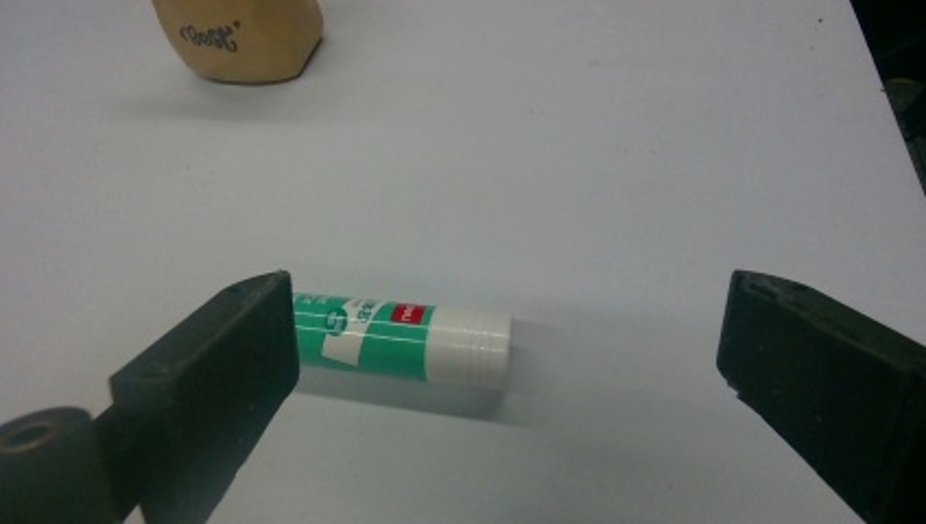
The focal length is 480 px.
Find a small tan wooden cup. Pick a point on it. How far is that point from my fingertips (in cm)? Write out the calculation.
Where the fingertips would meet: at (499, 289), depth ~ 11.2 cm
Small tan wooden cup: at (239, 38), depth ~ 24.6 cm
Forward = object depth - fingertip depth = 24.6 - 11.2 = 13.4 cm
Right of the fingertips ~ -12.5 cm
Down from the fingertips ~ -12.3 cm
Distance = sqrt(forward**2 + right**2 + down**2) = sqrt(13.4**2 + (-12.5)**2 + (-12.3)**2) = 22.1 cm
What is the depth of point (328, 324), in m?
0.154
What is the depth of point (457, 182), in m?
0.219
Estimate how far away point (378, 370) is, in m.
0.154
